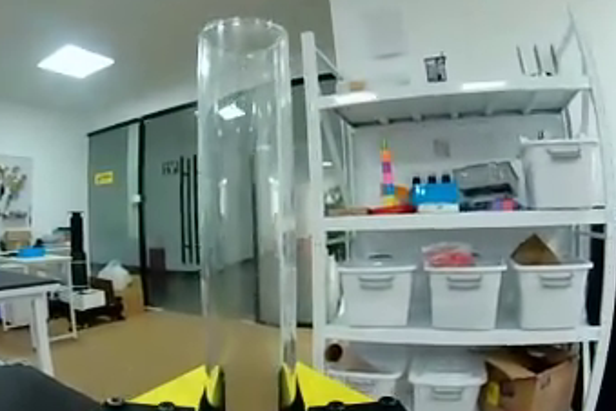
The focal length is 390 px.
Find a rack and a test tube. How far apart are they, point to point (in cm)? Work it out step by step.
Rack: pixel (489, 113), depth ≈ 150.1 cm
Test tube: pixel (242, 59), depth ≈ 9.8 cm
Difference across the image ≈ 114.6 cm
Depth difference = 150.1 − 9.8 = 140.3 cm
Total distance = √(difference across the image² + depth difference²) = √(114.6² + 140.3²) = 181.2 cm
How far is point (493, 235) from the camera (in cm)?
151.7
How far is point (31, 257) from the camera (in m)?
2.984
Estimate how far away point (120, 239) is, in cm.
450.8
